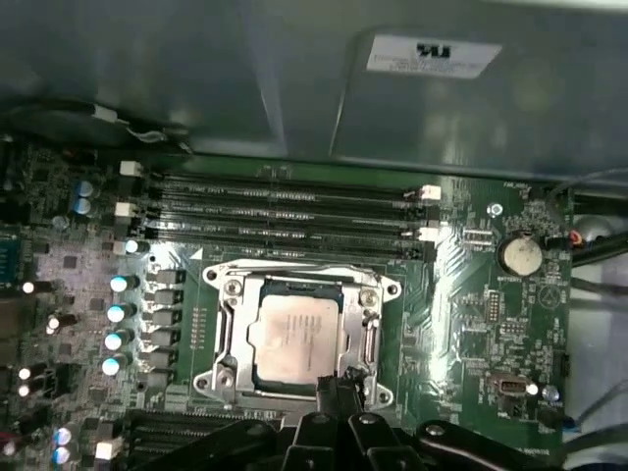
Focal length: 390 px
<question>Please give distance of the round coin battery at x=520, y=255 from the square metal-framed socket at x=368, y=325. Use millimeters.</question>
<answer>88 mm</answer>
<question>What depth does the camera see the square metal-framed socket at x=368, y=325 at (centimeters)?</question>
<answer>Roughly 19.9 cm from the viewpoint.</answer>
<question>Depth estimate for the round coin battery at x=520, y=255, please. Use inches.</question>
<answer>The camera is 8.0 in from the round coin battery at x=520, y=255.</answer>
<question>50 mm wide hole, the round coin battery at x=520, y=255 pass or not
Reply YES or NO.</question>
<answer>YES</answer>
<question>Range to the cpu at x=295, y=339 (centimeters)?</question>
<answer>Depth: 19.7 cm.</answer>
